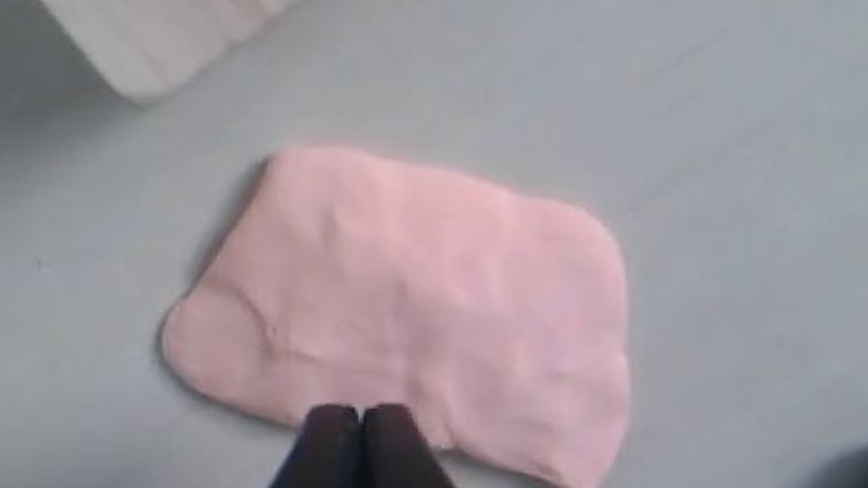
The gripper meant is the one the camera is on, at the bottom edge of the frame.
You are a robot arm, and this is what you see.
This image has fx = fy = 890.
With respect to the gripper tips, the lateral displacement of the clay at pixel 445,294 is 1.4 centimetres to the right.
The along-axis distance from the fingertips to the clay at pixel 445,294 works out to 3.3 centimetres.
